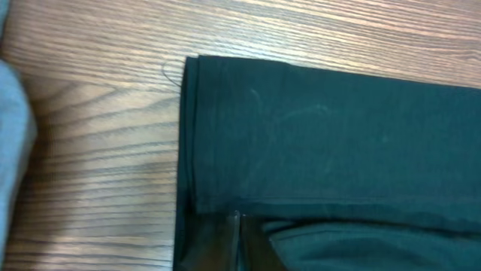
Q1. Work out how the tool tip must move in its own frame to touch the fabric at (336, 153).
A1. Right 9.0cm, then down 4.4cm, then forward 12.9cm.

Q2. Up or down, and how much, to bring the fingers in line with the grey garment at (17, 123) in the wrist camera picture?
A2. Up 2.6cm.

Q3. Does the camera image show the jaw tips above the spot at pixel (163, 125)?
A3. No.

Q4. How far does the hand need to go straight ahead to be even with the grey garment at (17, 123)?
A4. 3.7cm.

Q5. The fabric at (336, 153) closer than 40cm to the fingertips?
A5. Yes.

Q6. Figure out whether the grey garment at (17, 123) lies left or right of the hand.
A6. Left.

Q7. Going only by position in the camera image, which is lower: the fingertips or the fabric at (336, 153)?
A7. The fingertips.

